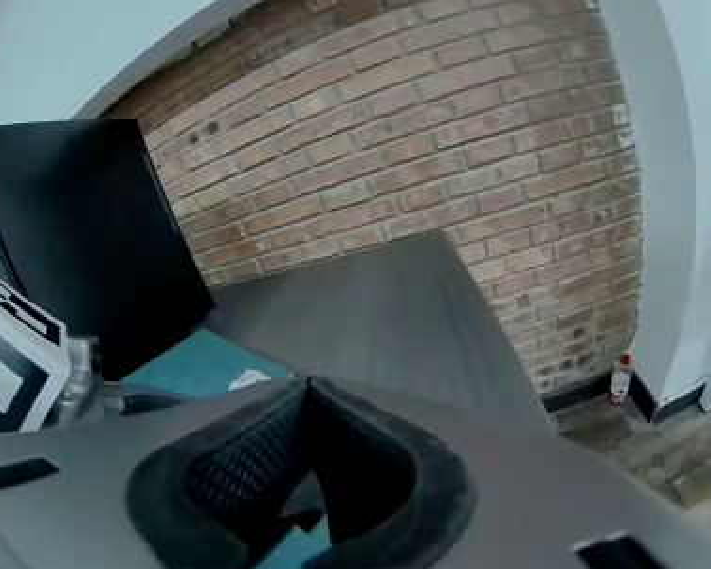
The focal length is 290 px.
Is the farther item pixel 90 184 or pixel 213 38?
pixel 213 38

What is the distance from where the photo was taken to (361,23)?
495 millimetres

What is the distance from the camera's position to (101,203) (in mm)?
366

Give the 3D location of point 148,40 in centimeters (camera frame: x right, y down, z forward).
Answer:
(-47.6, -56.0, 41.3)

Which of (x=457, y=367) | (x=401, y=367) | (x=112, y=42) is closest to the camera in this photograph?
(x=457, y=367)

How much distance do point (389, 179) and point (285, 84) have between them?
349 mm

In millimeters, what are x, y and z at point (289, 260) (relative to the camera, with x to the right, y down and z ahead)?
(-184, -64, 780)

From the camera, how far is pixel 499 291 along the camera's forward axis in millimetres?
758

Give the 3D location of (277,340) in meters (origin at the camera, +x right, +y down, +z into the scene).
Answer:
(-0.126, 0.095, 0.464)

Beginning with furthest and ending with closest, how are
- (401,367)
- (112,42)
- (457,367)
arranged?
(112,42)
(401,367)
(457,367)

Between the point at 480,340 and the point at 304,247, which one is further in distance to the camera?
the point at 304,247

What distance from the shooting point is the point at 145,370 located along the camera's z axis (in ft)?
1.119

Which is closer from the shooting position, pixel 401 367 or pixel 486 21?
pixel 401 367

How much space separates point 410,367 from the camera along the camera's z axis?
0.330 m

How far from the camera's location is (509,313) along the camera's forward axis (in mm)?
785

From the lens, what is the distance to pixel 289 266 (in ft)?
2.585

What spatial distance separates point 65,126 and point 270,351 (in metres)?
0.525

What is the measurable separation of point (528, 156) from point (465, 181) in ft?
0.548

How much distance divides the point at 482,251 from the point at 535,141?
0.979 feet

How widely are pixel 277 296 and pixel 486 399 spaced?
480mm

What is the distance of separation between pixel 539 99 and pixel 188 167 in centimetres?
93.9

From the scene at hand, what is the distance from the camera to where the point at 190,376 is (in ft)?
1.031

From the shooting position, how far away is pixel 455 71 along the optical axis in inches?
20.89
